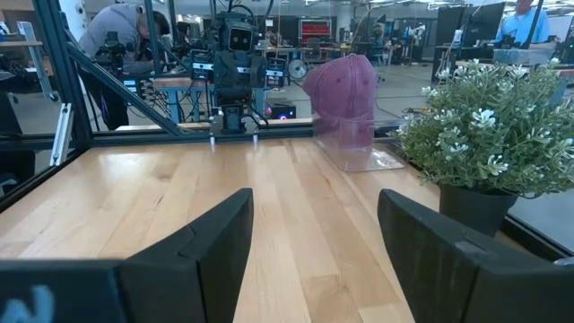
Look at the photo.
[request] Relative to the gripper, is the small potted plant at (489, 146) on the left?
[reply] no
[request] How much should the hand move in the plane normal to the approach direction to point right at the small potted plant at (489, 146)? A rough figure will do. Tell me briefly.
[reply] It's 20 cm to the right and 3 cm down.
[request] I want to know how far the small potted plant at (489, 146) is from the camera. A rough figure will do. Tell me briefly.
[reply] It's about 29 cm away.
